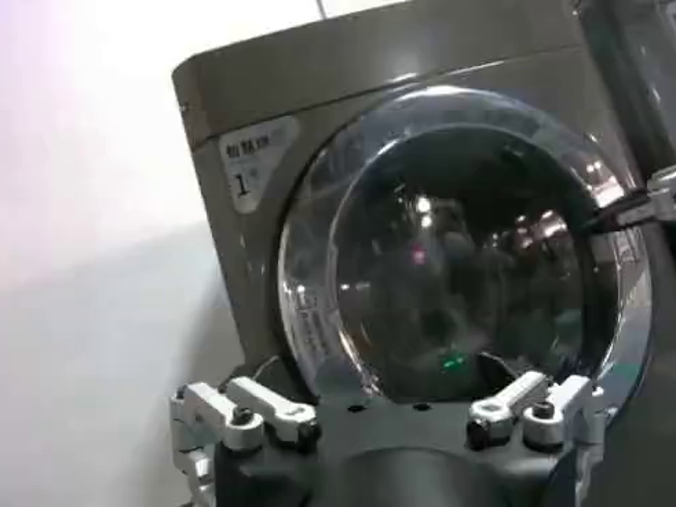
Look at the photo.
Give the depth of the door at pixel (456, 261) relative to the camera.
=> 688 mm
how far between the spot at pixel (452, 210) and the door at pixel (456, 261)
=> 80 mm
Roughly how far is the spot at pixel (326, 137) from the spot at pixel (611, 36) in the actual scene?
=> 572 mm
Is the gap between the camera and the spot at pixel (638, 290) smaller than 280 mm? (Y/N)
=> N
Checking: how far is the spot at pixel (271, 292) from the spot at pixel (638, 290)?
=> 532 mm
